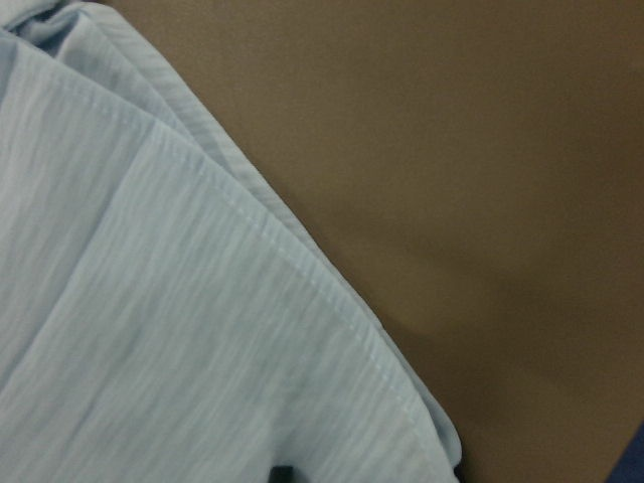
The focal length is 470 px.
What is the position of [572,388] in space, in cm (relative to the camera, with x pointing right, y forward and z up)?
(7.5, 14.0, -4.5)

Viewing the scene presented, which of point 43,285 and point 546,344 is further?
point 43,285

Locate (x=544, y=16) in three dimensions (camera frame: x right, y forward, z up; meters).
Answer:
(0.070, 0.146, 0.070)

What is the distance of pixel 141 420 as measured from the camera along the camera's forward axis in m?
0.156

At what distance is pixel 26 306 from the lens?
165 millimetres

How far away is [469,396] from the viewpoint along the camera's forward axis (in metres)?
0.145

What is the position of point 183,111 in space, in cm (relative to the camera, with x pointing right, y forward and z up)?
(-4.9, 16.2, 4.5)

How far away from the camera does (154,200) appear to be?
6.29 inches

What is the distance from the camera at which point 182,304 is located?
157 mm

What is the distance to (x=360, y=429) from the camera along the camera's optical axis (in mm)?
146

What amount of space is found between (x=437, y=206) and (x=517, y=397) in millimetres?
64

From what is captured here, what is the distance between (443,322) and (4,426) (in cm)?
15.7

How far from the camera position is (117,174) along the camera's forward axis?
0.162 metres

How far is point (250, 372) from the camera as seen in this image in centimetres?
15.2

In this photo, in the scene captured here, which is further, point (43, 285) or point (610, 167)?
point (43, 285)

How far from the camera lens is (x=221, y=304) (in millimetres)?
155

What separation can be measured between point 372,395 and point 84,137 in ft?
0.433

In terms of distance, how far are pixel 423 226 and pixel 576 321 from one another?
54mm

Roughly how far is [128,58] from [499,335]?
156 mm

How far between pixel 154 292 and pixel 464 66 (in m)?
0.127
